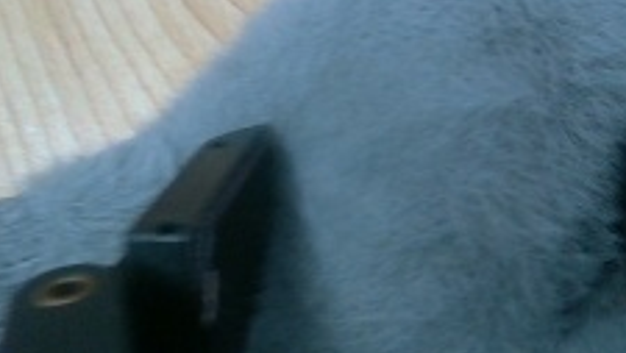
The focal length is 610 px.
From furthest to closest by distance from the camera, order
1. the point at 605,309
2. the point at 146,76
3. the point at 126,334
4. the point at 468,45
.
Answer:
the point at 146,76 > the point at 468,45 > the point at 605,309 > the point at 126,334

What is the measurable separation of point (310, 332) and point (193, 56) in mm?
76

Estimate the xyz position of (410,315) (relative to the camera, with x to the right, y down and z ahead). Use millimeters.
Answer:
(14, 20, 89)

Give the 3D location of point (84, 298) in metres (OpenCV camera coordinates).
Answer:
(-0.024, 0.013, 0.070)

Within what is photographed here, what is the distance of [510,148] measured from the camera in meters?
0.094

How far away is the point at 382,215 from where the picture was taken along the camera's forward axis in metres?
0.095

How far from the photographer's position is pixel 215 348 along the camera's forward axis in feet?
0.254

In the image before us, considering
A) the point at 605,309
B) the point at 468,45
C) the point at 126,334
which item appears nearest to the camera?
the point at 126,334

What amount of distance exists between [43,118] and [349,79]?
0.239 ft

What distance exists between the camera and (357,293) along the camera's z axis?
9.1 cm

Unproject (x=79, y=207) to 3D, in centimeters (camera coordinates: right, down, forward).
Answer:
(-3.9, 0.5, 10.7)

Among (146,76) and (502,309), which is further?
(146,76)

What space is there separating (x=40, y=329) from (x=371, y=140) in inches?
2.20

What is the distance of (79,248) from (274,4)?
2.47 inches

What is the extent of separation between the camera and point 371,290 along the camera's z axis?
0.091 metres

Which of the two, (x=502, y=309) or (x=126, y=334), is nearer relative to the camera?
(x=126, y=334)

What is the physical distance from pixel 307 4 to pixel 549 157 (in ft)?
0.201

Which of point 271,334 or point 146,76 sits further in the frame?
point 146,76

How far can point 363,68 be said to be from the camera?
0.367 feet

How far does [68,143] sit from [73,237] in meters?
0.040

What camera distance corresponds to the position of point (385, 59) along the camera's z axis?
11.1 cm

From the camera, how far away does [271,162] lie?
9.9 centimetres

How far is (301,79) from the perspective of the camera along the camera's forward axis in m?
0.114
